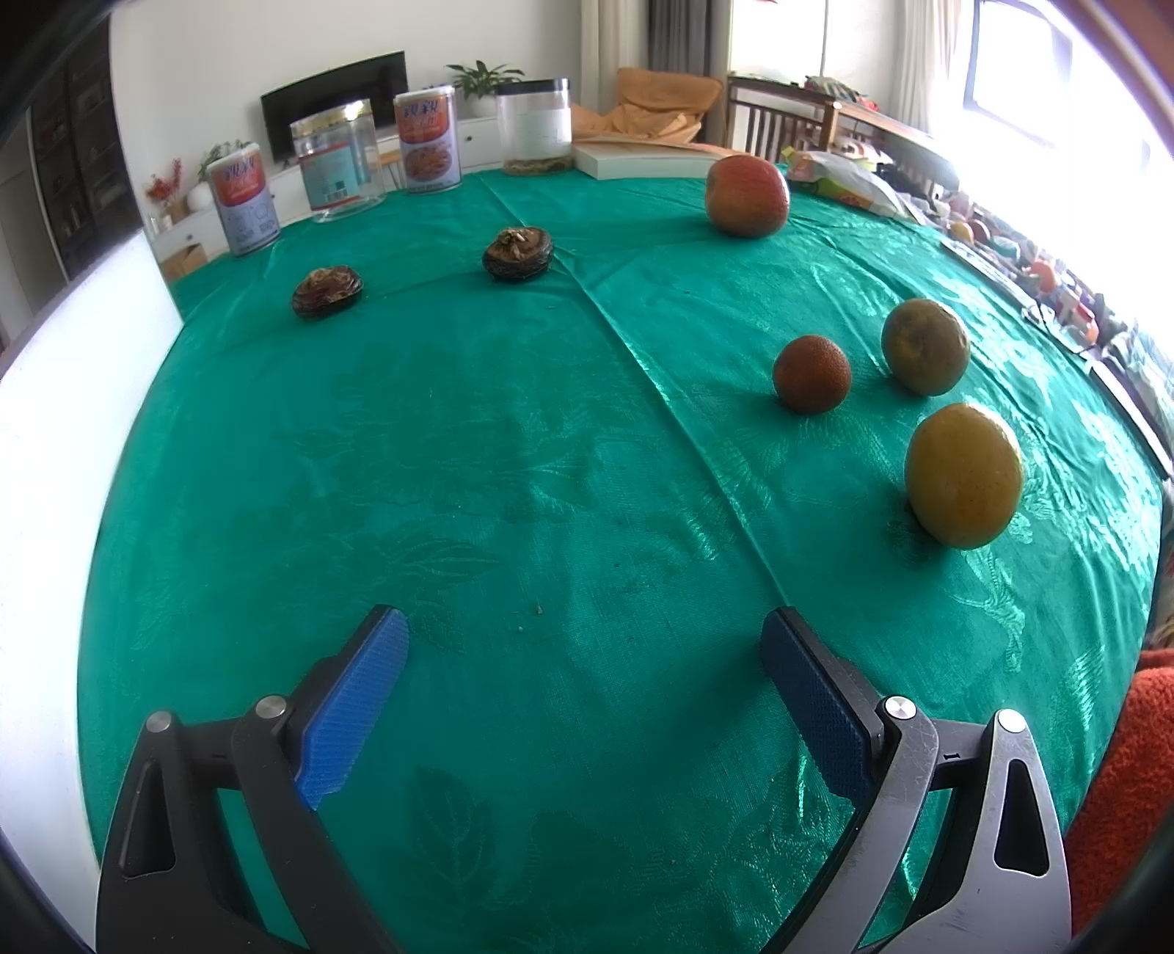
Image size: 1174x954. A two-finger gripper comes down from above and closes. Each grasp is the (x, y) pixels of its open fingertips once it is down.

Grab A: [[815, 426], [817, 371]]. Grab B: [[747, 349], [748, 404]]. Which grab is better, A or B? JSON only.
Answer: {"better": "A", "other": "slips"}

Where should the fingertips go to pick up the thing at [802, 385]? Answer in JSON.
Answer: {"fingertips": [[749, 365], [861, 420]]}

